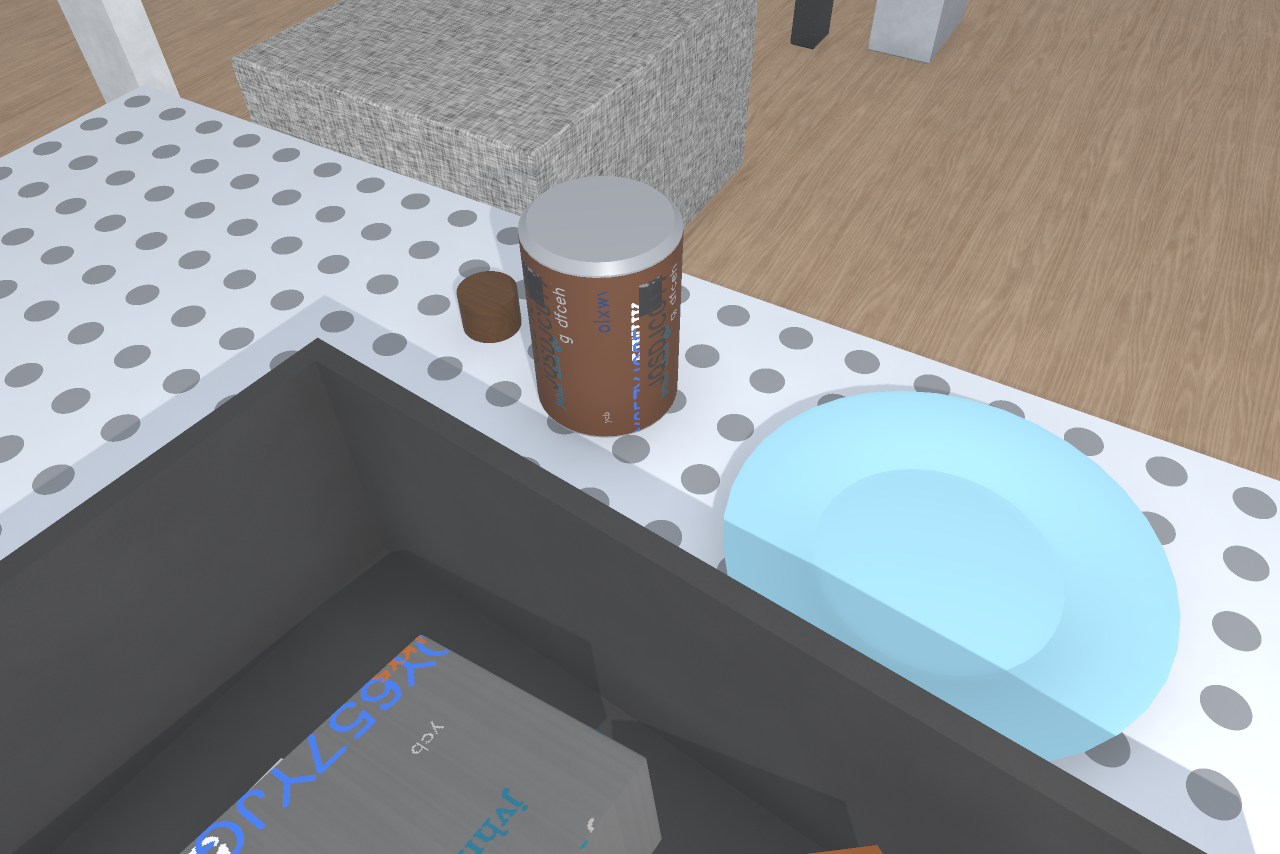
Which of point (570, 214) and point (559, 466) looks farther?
point (559, 466)

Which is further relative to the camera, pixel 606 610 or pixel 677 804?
pixel 677 804

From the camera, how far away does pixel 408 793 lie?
23.4cm

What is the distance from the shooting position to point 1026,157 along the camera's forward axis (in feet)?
5.797

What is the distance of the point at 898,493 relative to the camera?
42.5 centimetres

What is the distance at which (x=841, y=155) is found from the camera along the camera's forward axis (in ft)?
5.821

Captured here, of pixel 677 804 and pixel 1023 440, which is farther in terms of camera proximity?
pixel 1023 440

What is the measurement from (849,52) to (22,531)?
2.049m

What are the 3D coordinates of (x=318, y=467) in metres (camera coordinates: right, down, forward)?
(-0.125, 0.016, 0.346)

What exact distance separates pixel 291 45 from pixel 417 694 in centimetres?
128.9

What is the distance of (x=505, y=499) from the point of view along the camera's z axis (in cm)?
29.6

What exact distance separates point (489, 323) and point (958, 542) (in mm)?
267

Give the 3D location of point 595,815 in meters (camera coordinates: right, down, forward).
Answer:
(-0.011, 0.097, 0.222)

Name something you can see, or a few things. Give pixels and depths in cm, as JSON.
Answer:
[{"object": "cylinder", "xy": [489, 306], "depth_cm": 48.7}]

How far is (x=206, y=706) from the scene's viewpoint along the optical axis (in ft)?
1.158

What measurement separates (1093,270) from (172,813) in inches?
62.20

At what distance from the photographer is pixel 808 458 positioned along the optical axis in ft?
1.411

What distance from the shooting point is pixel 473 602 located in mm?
380
